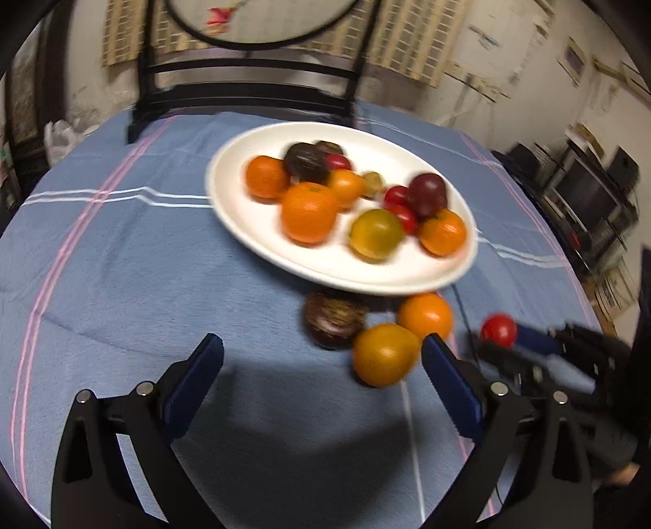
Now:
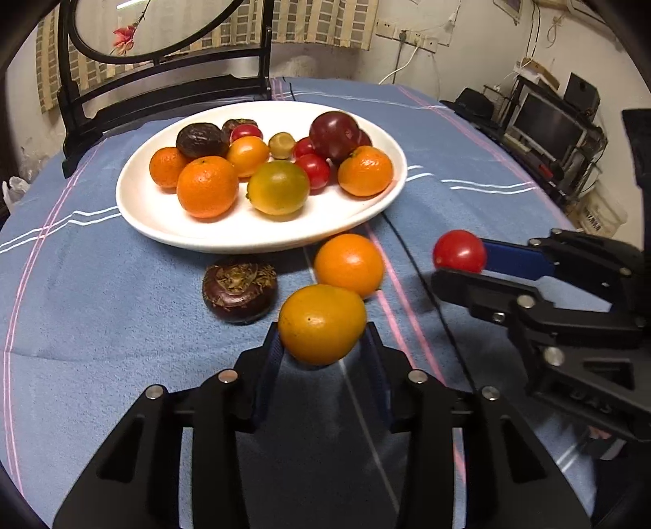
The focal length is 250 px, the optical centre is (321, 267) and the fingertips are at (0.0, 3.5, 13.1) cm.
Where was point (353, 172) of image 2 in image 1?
[436, 233]
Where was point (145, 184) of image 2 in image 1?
[235, 185]
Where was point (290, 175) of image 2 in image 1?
[393, 228]
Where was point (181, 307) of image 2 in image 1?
[273, 324]
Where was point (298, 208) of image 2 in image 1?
[389, 256]
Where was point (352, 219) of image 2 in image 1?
[437, 281]
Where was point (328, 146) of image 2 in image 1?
[420, 204]
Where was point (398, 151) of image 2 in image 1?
[469, 218]
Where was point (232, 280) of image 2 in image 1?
[337, 311]
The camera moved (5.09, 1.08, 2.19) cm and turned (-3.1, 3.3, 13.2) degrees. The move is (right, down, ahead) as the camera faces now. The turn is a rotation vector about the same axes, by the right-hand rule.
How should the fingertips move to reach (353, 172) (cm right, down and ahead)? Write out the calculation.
In image 1: (436, 233)
Lens distortion: too large to triangulate
Depth ≈ 17.0 cm
Right of the camera ≈ 2.3 cm
Down from the camera ≈ -6.9 cm
From the fingertips = (right, down, depth) − fingertips = (2.3, -6.9, 17.0) − (0.0, 3.5, 13.1) = (2.3, -10.4, 3.9) cm
Between the fingers? no
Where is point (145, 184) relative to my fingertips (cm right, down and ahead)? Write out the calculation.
In image 1: (235, 185)
Lens distortion: too large to triangulate
Depth ≈ 17.3 cm
Right of the camera ≈ -15.6 cm
Down from the camera ≈ -7.4 cm
From the fingertips = (right, down, depth) − fingertips = (-15.6, -7.4, 17.3) − (0.0, 3.5, 13.1) = (-15.6, -10.9, 4.2) cm
Between the fingers? no
